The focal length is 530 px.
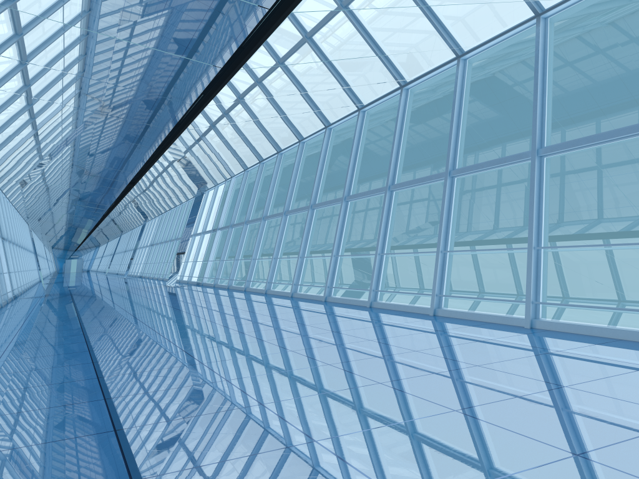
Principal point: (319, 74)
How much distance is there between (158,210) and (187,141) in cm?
2503

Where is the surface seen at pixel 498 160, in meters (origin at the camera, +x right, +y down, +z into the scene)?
(2.80, 1.34, 8.24)

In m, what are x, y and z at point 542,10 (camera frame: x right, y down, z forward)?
(3.49, -1.01, 8.25)

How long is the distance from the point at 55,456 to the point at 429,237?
4087cm

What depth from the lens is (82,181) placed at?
1861 centimetres

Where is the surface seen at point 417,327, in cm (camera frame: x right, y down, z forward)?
(133, 341, 712)

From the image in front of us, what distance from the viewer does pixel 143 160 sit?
13.9 meters

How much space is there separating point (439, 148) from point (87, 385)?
4324 centimetres

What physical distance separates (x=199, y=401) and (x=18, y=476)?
149 cm

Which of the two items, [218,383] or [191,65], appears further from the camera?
[191,65]

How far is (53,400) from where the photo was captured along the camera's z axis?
14.2 ft

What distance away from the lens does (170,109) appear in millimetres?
9508

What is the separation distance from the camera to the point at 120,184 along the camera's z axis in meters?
18.1

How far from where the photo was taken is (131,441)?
323 cm

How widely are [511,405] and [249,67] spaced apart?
5135 mm

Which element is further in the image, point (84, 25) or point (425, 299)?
point (425, 299)

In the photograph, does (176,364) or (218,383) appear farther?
(176,364)

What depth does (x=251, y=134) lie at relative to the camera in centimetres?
1339

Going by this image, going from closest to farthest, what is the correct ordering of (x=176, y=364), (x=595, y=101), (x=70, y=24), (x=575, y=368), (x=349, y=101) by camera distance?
(x=575, y=368)
(x=176, y=364)
(x=70, y=24)
(x=349, y=101)
(x=595, y=101)

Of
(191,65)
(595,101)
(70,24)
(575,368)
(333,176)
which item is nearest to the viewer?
(575,368)

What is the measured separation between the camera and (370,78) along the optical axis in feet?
33.7

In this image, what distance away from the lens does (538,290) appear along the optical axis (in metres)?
6.78

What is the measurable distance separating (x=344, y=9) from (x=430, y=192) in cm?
3946
